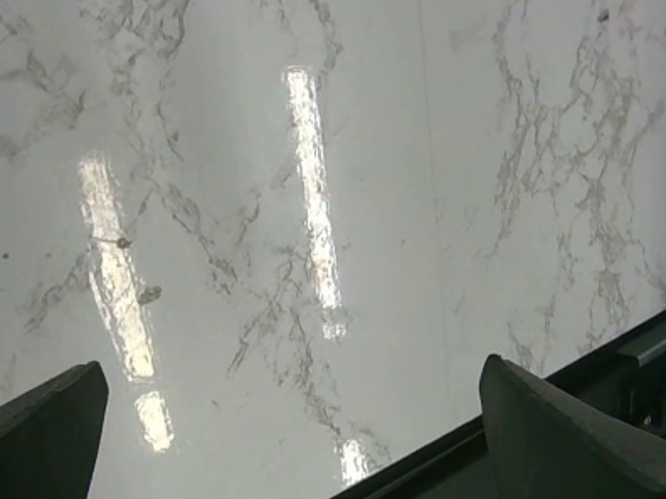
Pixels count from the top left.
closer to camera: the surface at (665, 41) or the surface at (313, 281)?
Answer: The surface at (313, 281).
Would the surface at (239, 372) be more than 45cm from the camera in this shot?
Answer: No.
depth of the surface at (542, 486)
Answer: 11.3cm.
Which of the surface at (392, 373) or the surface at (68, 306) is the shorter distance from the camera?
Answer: The surface at (68, 306).
